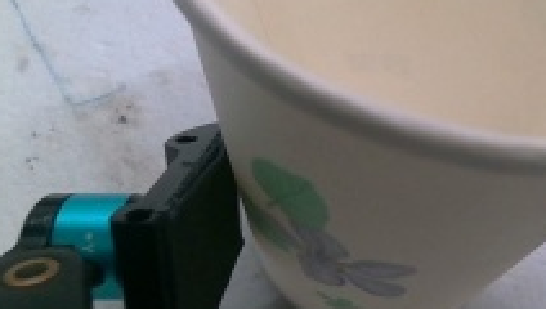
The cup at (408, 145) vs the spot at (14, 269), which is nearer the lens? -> The cup at (408, 145).
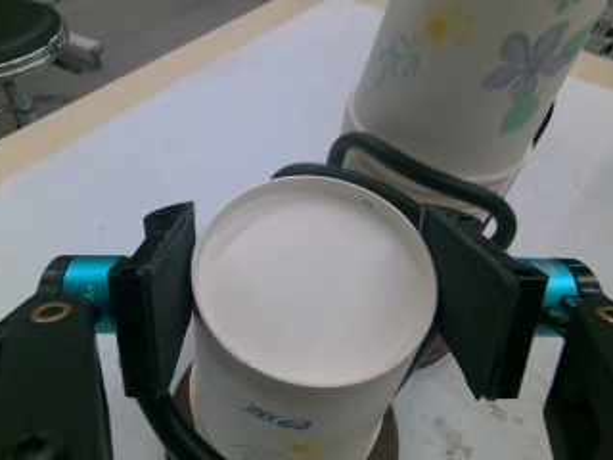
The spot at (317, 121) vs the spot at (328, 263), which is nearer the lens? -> The spot at (328, 263).
